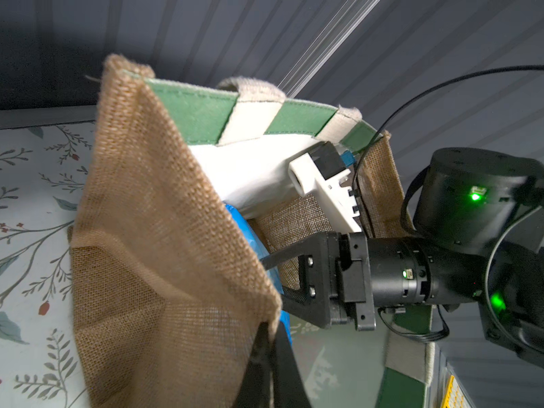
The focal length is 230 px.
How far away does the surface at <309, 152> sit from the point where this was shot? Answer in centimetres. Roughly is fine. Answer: roughly 21 centimetres
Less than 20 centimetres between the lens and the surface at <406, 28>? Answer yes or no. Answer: no
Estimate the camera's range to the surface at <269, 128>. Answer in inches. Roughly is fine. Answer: roughly 6 inches
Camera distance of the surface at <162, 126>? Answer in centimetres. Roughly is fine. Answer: roughly 8 centimetres
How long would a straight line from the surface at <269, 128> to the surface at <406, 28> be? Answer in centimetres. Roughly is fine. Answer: roughly 48 centimetres
